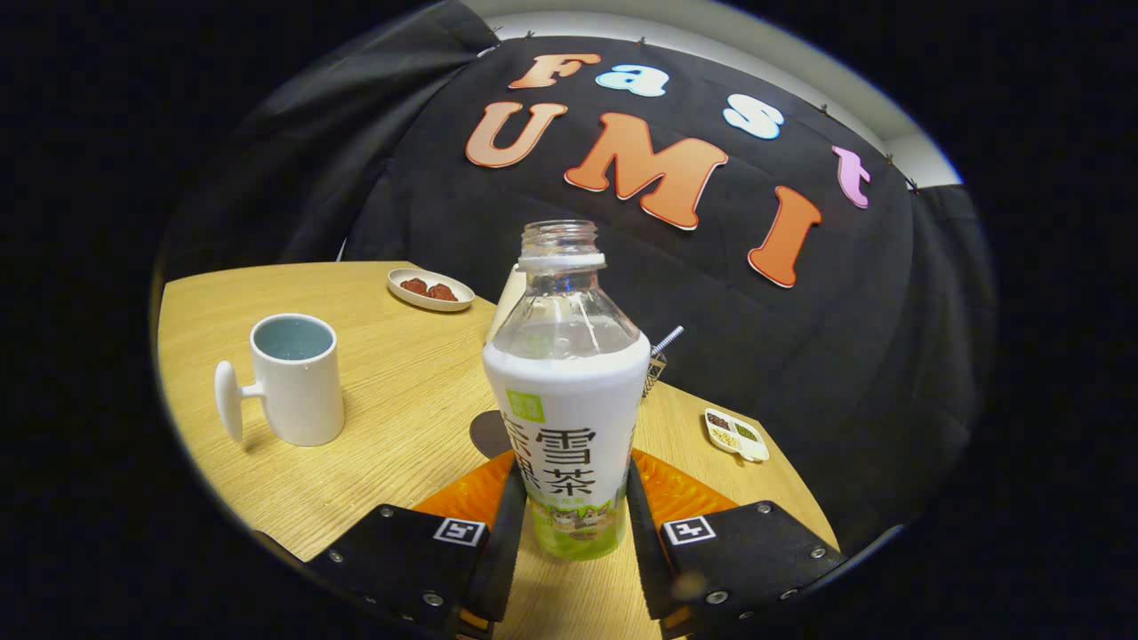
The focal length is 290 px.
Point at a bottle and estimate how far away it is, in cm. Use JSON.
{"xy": [566, 349], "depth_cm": 8.0}
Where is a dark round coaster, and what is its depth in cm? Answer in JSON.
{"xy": [487, 428], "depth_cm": 29.0}
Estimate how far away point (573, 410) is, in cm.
8.1
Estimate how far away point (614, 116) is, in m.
0.561
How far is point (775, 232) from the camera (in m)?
0.544
